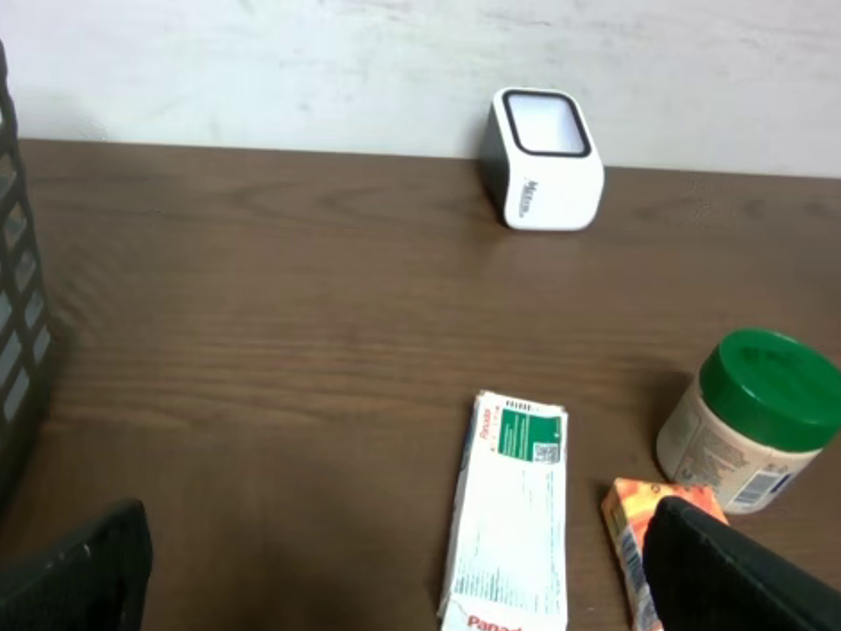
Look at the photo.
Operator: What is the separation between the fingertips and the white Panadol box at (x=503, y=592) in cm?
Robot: That's about 18.3 cm.
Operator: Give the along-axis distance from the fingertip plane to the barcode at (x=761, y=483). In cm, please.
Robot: 15.7 cm ahead.
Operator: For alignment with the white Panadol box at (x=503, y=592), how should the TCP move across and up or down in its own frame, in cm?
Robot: It's 4.7 cm to the right and 14.4 cm down.
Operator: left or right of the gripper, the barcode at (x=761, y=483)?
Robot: right
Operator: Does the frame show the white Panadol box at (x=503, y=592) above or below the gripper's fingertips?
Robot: The white Panadol box at (x=503, y=592) appears below the gripper's fingertips in the frame.
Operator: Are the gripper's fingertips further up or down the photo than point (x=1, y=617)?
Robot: In the photo, the gripper's fingertips appear further up.
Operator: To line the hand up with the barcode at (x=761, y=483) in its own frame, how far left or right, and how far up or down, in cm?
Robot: In the gripper's frame, pointing the fingers straight at the barcode at (x=761, y=483) calls for a shift of 18.5 cm to the right and 13.0 cm down.
